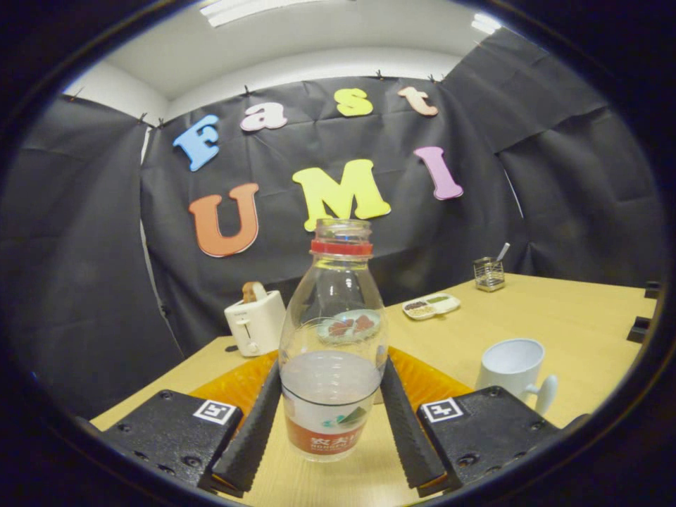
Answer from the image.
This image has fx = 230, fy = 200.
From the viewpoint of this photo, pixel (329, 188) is 885 mm away.
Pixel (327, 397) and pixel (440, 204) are 969 mm apart.
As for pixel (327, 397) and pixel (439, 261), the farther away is pixel (439, 261).
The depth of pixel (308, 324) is 103 mm.
